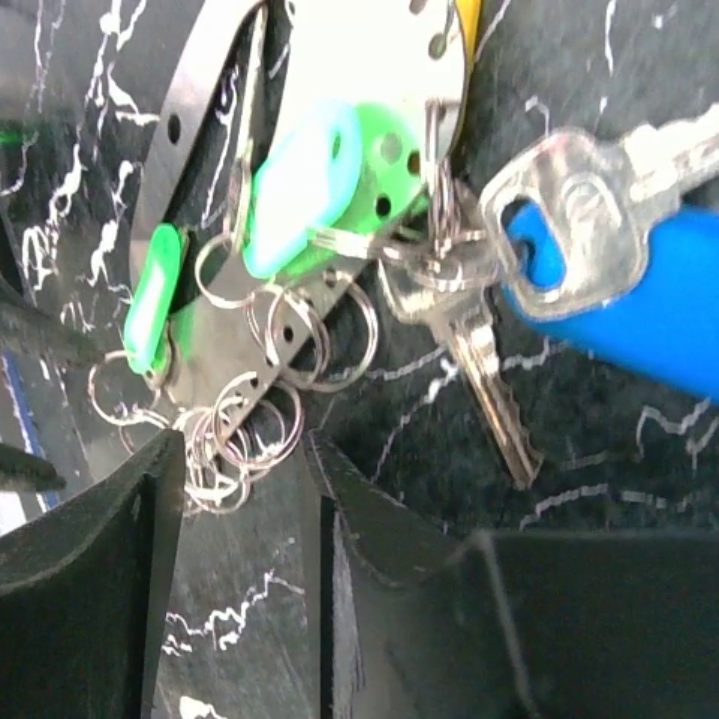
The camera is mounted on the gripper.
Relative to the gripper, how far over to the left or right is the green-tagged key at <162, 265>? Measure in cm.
Relative to the jaws, the side-to-side position of the green-tagged key at <162, 265> is 2.2 cm left.
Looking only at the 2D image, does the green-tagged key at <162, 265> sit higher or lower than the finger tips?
The green-tagged key at <162, 265> is higher in the 2D image.
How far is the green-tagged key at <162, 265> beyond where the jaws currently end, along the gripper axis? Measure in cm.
Counting only the direction the gripper points, the green-tagged key at <162, 265> is ahead of the jaw tips by 5.7 cm.
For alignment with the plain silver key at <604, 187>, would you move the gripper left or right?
The plain silver key at <604, 187> lies to the gripper's right.
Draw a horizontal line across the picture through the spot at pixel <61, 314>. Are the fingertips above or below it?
In the picture, the fingertips are below the spot at pixel <61, 314>.
